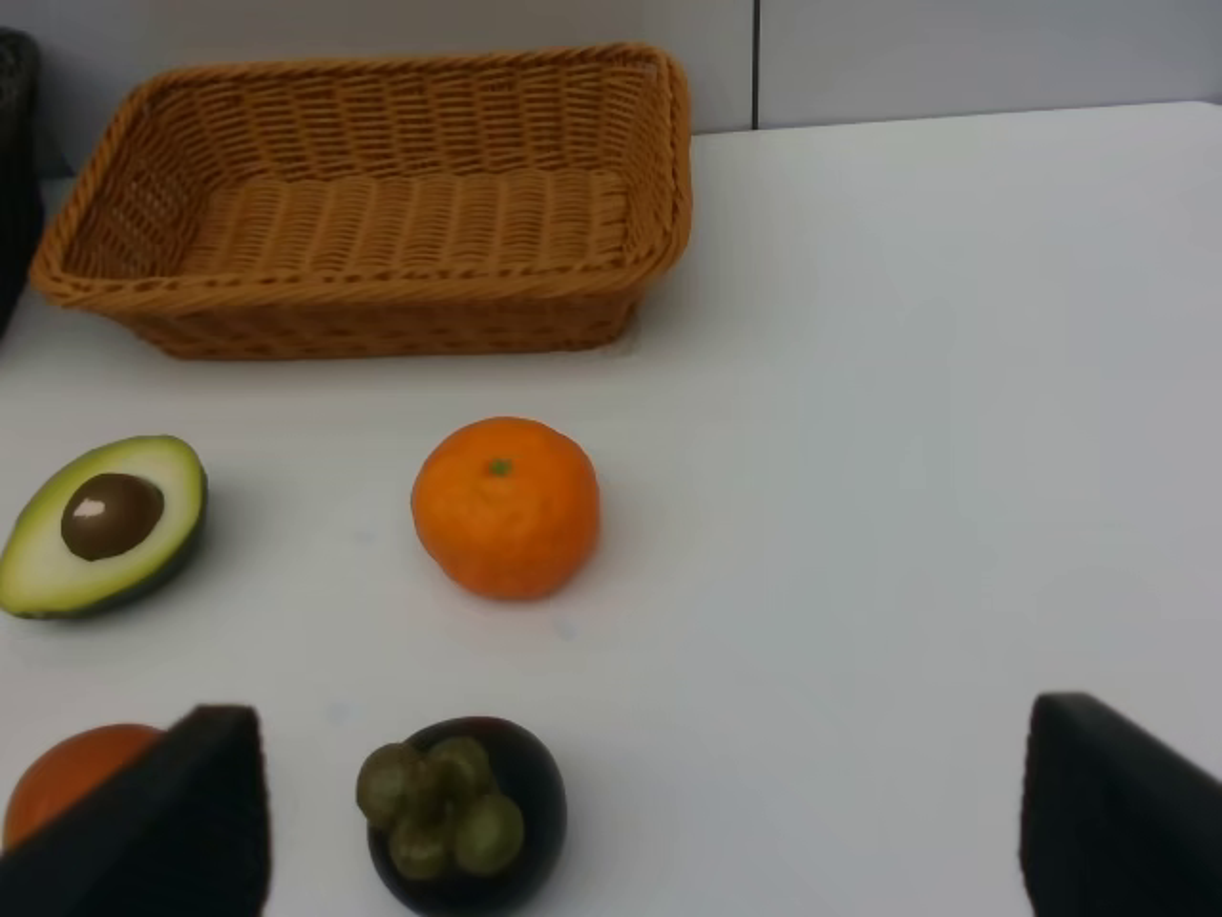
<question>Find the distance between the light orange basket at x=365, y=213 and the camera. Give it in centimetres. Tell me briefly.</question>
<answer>Measured from the camera, the light orange basket at x=365, y=213 is 65.6 cm away.</answer>
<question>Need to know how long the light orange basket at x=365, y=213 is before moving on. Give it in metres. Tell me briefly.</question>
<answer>The actual length of the light orange basket at x=365, y=213 is close to 0.312 m.</answer>
